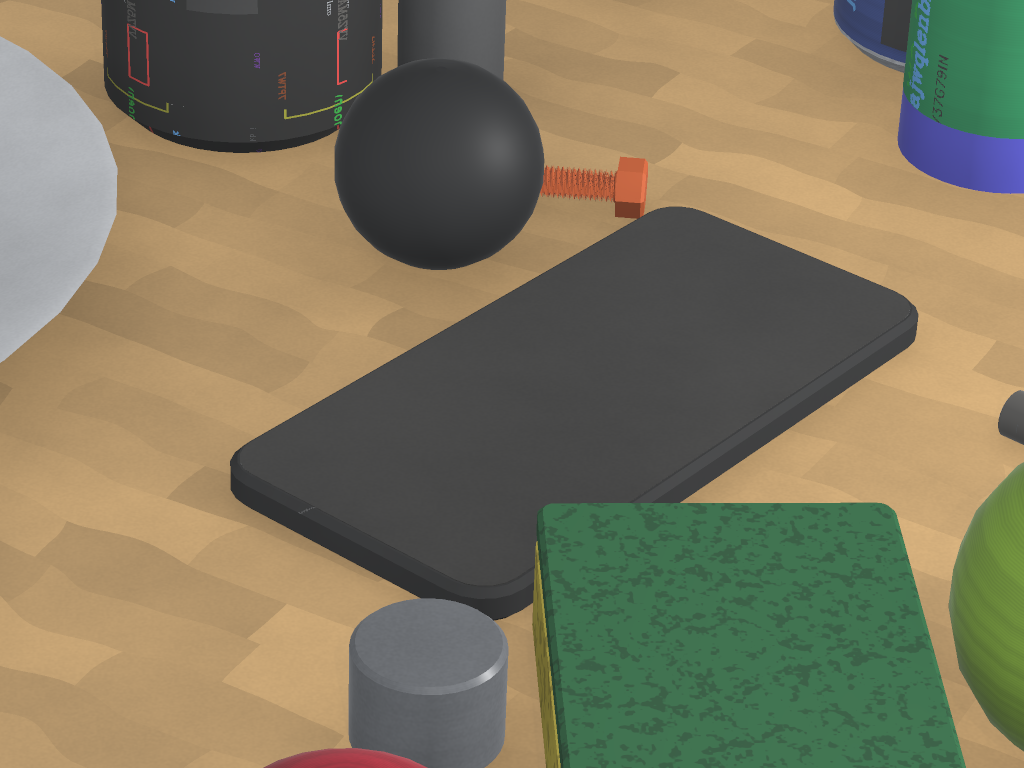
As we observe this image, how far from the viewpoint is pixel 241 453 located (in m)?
0.648

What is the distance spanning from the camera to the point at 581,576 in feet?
1.903

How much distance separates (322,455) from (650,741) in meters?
0.134

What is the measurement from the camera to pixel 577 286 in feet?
2.331

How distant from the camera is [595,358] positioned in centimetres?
68.5

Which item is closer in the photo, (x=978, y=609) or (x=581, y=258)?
(x=978, y=609)

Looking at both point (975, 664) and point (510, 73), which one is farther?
point (510, 73)

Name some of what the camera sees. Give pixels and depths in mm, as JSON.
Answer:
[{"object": "cylinder", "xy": [429, 684], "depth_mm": 562}]

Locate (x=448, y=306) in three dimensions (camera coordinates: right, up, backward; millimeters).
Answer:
(-14, 18, -717)

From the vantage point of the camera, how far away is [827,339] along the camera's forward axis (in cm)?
69.5

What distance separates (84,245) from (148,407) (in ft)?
0.147

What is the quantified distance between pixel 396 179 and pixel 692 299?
7.1 cm

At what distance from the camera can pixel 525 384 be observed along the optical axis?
2.213ft

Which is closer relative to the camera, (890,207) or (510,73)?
(890,207)

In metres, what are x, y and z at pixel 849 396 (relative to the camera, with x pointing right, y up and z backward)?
(0.074, -0.003, -0.690)

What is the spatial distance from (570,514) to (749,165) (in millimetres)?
205

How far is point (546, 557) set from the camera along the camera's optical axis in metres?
0.585

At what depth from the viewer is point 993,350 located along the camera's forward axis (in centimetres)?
70.9
